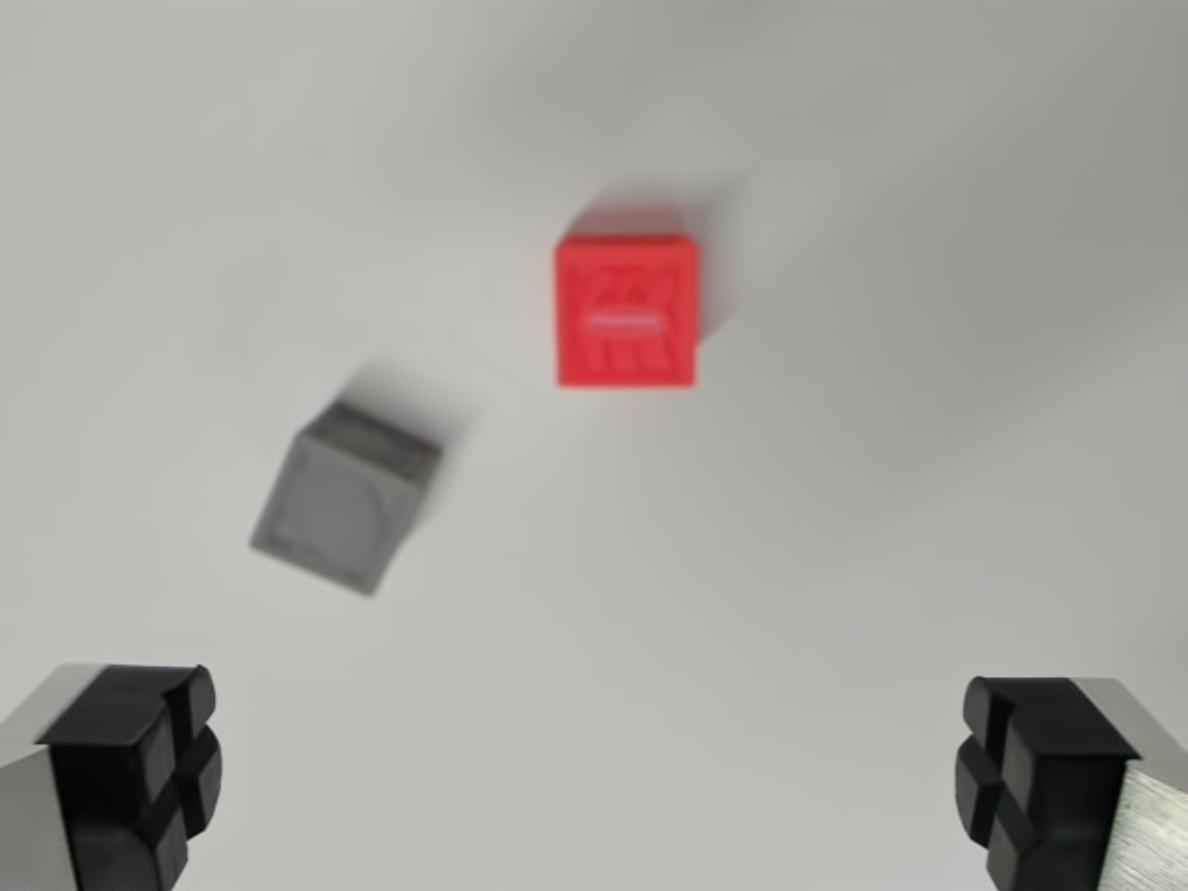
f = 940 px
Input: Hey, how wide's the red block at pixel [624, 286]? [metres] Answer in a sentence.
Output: The real-world width of the red block at pixel [624, 286] is close to 0.053 meters.
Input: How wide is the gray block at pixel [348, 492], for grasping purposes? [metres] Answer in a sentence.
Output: Measured across, the gray block at pixel [348, 492] comes to 0.055 meters.
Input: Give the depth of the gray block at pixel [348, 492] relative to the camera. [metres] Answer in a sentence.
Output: From where the picture was taken, the gray block at pixel [348, 492] is about 0.378 meters away.
